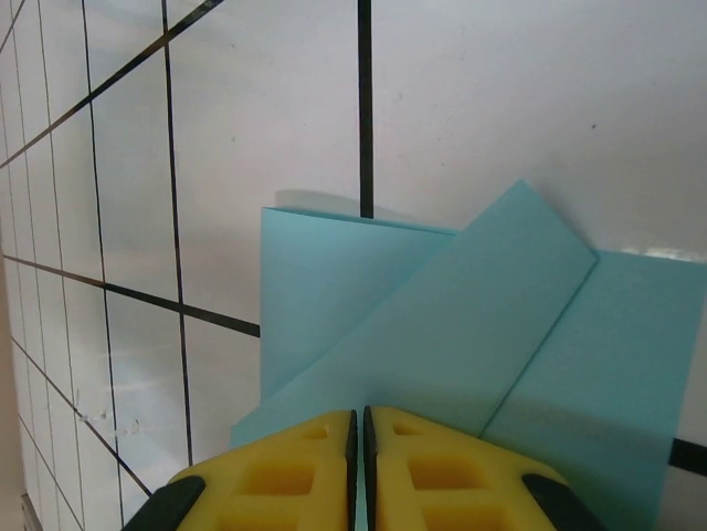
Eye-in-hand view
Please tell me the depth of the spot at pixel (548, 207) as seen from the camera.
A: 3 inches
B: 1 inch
A
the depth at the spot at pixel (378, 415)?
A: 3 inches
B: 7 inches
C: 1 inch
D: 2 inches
A
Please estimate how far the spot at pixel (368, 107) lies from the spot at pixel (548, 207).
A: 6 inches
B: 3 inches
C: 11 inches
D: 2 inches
D
